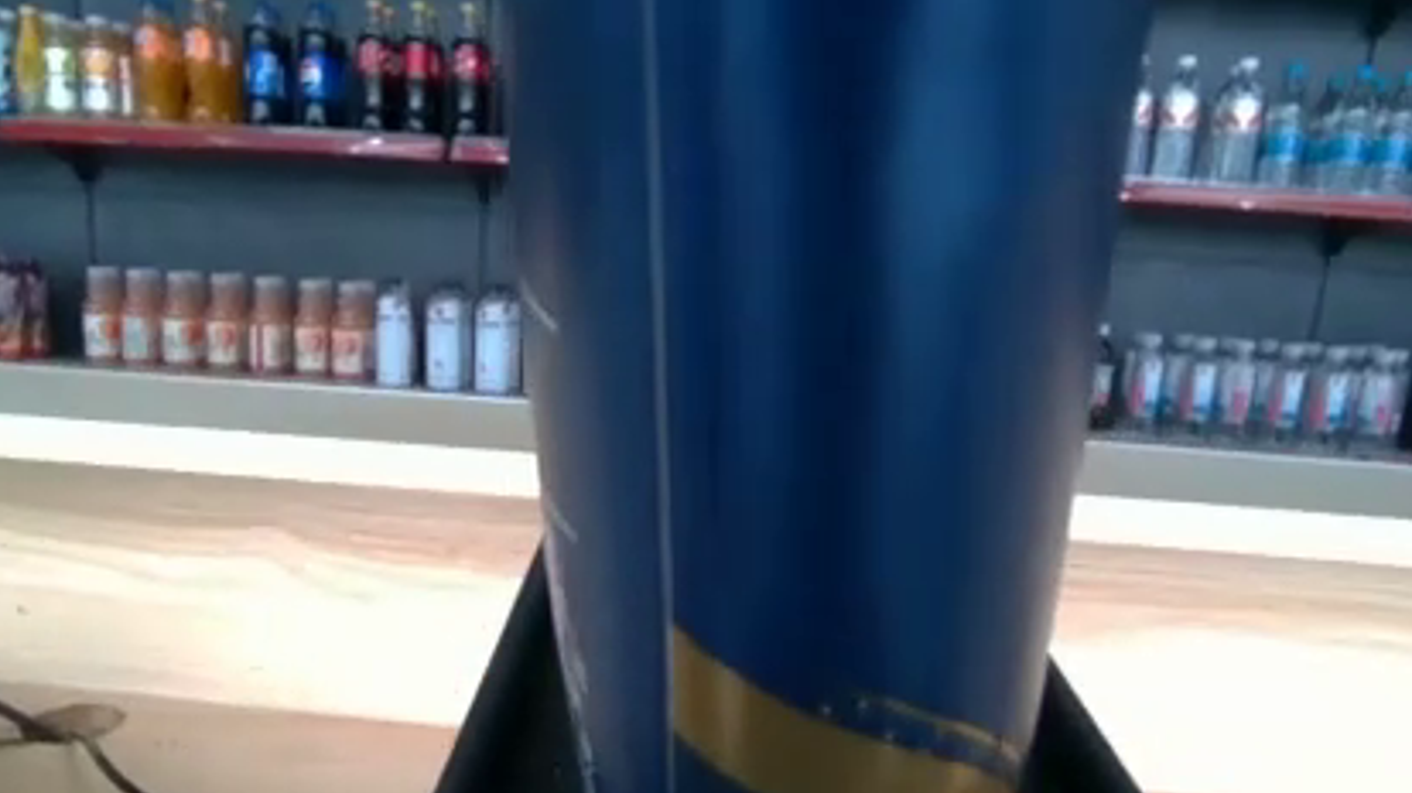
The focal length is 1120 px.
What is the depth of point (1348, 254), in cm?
193.1
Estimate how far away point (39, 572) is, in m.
0.558
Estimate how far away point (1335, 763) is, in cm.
49.3
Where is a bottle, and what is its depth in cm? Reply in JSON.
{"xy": [268, 52], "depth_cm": 181.8}
